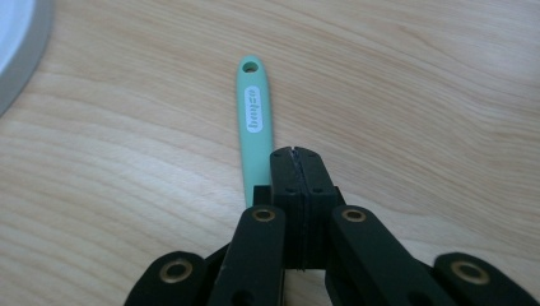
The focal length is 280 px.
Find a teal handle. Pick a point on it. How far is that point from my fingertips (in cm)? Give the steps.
Where the fingertips would meet: pixel (291, 169), depth ≈ 11.2 cm
Teal handle: pixel (254, 109), depth ≈ 12.3 cm
Ahead = object depth - fingertip depth = 12.3 - 11.2 = 1.1 cm
Right of the fingertips ≈ -1.6 cm
Down from the fingertips ≈ -2.6 cm
Total distance = sqrt(ahead^2 + right^2 + down^2) = sqrt(1.1^2 + (-1.6)^2 + (-2.6)^2) = 3.2 cm
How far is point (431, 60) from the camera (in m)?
0.139
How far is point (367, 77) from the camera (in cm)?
13.6
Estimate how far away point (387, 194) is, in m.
0.112
